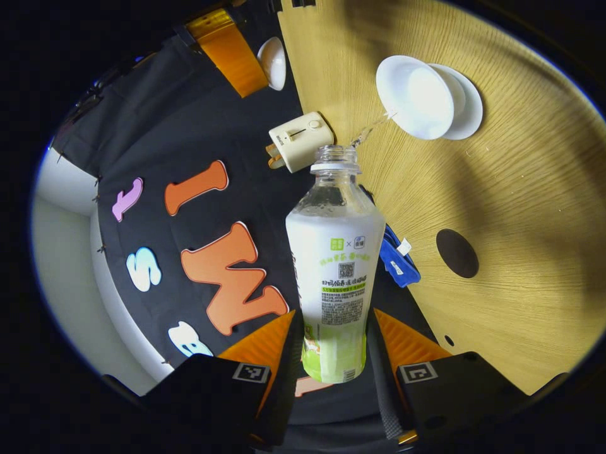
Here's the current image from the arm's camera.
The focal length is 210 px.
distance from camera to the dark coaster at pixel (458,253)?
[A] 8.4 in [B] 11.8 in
A

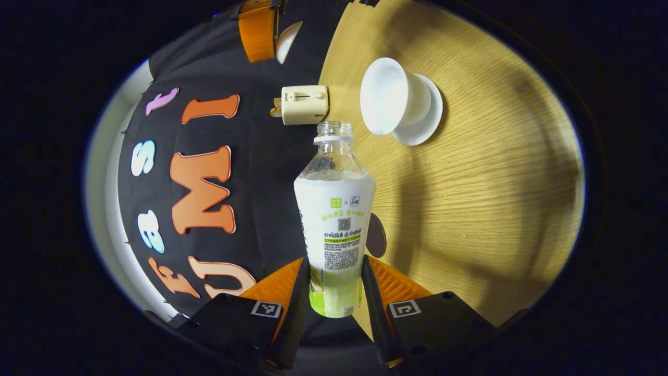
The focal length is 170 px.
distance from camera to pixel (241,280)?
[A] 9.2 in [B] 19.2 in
B

